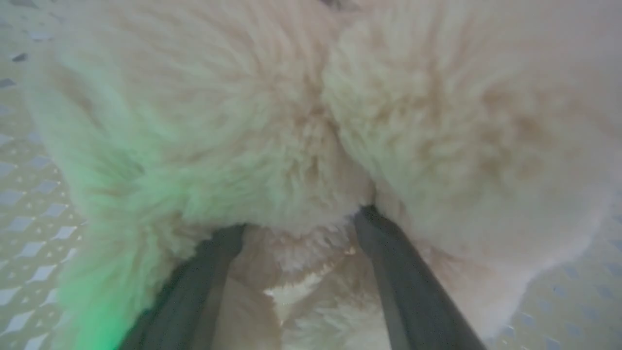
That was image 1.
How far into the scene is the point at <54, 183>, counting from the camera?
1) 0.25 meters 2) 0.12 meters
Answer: 2)
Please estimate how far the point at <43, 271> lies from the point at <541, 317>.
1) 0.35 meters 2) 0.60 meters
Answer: 1)
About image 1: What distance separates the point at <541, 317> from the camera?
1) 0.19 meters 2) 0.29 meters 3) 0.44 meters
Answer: 1)
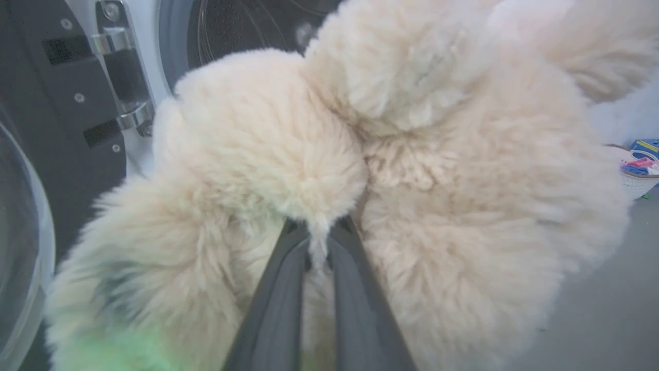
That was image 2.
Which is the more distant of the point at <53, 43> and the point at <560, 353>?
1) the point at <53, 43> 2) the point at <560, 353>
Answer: 2)
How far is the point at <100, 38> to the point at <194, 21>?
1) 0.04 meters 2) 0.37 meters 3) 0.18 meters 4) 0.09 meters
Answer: 4)
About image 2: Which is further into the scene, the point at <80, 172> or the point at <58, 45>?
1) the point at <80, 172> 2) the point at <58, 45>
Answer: 1)
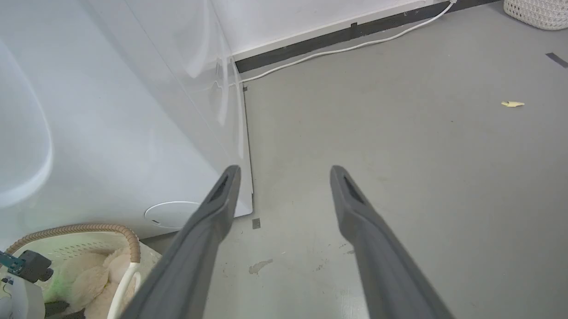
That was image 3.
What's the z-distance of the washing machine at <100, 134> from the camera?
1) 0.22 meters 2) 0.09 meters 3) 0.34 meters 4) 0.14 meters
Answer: 1)
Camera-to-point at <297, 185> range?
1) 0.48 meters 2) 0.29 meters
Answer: 1)
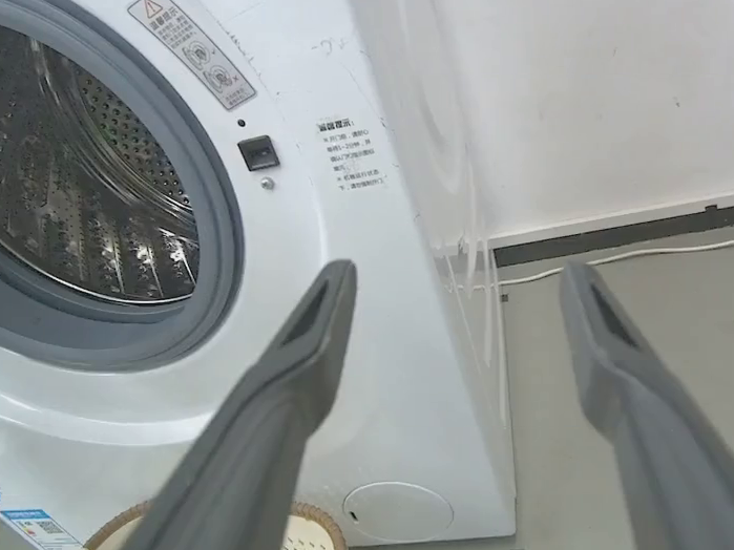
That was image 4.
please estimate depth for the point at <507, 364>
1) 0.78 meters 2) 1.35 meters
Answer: 1)
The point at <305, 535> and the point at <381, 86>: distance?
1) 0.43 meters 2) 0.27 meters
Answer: 1)
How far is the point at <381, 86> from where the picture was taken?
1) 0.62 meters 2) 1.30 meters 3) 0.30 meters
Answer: 3)
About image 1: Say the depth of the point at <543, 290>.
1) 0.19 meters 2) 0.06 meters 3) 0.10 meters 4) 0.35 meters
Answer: 1)
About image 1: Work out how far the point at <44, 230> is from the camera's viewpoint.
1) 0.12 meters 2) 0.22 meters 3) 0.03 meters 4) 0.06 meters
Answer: 1)
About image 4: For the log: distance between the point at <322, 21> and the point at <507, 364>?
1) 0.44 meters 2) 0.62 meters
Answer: 2)
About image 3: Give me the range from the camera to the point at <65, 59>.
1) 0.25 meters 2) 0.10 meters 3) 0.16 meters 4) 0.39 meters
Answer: 3)
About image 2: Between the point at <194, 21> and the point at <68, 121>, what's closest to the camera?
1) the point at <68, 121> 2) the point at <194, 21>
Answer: 1)
